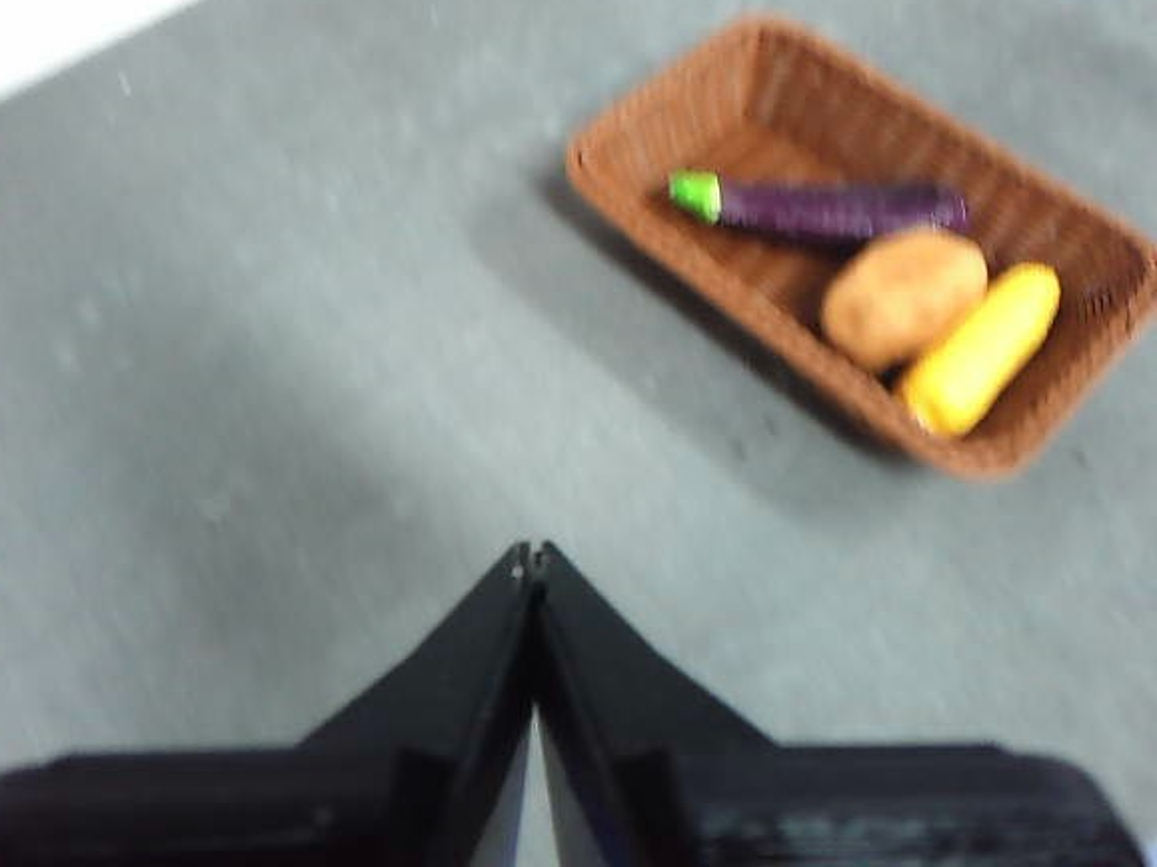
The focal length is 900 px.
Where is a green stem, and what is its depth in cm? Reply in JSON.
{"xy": [696, 194], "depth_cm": 55.4}
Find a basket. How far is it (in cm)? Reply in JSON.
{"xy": [998, 432], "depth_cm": 45.6}
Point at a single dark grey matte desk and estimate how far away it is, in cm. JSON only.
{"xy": [280, 368], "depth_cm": 52.8}
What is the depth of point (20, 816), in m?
0.052
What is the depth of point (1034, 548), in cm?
47.2
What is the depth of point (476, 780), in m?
0.084
